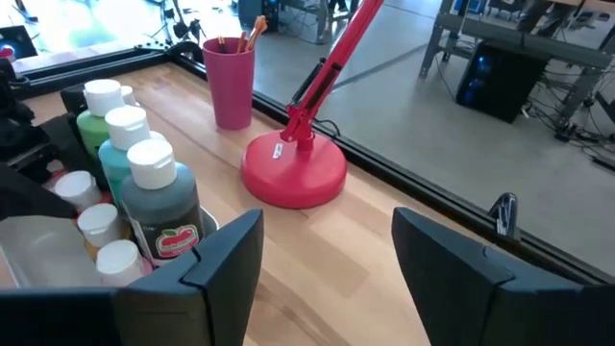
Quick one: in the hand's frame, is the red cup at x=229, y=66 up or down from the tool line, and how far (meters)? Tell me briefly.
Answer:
It's 0.037 m up in the gripper's frame.
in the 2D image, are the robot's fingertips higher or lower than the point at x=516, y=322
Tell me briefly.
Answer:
The robot's fingertips are higher in the 2D image.
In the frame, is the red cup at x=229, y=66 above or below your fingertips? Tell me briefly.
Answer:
The red cup at x=229, y=66 appears above the fingertips in the frame.
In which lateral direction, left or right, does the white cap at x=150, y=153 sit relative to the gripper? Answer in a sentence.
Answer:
The lateral correction needed for the white cap at x=150, y=153 is to the left.
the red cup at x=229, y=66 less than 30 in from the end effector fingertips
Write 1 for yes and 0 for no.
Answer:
1
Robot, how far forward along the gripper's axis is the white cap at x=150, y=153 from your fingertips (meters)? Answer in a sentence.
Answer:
Along the gripper's pointing direction, the white cap at x=150, y=153 lies ahead of the fingertips by 0.093 m.
